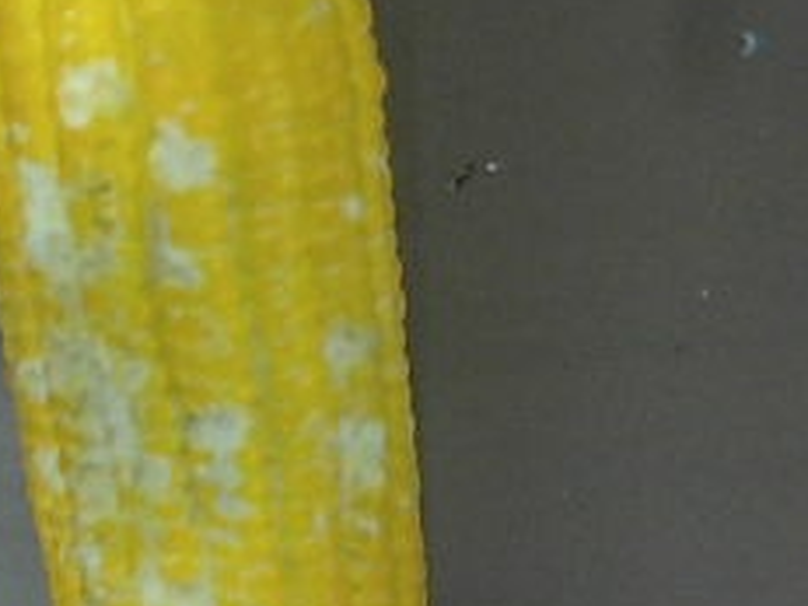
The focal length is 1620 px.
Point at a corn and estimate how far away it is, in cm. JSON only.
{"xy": [159, 26], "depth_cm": 17.4}
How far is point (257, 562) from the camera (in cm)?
18.7
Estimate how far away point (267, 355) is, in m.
0.182
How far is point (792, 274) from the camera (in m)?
0.238
